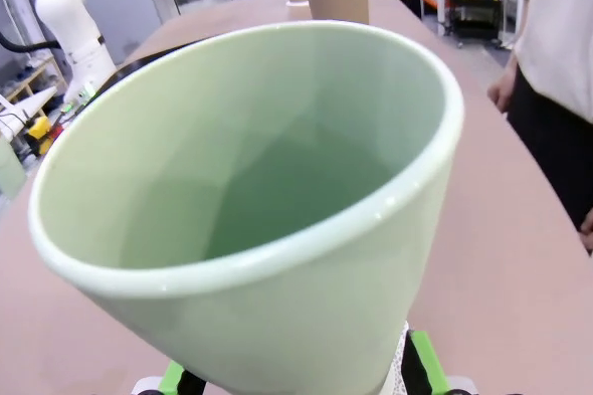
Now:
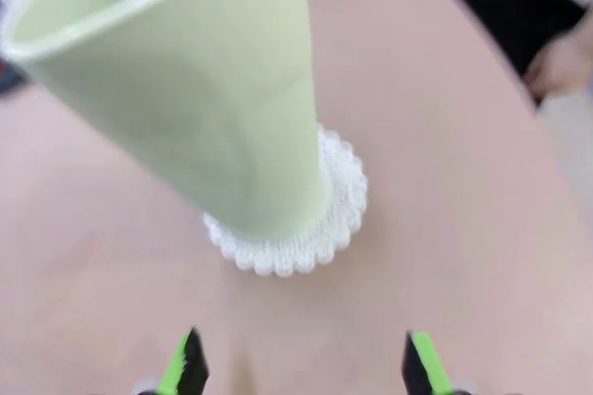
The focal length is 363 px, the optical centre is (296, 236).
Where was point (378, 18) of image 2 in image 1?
[457, 182]
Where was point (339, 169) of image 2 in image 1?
hidden
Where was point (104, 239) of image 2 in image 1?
[131, 384]
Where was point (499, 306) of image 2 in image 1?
out of view
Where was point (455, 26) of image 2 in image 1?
[535, 196]
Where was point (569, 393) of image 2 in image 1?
out of view
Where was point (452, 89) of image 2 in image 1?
[531, 275]
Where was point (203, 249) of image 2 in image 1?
out of view
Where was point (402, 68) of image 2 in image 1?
[481, 247]
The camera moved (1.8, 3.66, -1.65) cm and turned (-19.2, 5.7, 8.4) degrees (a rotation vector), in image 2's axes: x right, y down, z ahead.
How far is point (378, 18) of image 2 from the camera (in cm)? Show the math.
In image 1: (457, 182)
Lens distortion: too large to triangulate
Depth by eye ≈ 25.1 cm
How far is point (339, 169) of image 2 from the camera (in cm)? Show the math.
In image 1: hidden, so can't triangulate
Depth by eye ≈ 20.9 cm
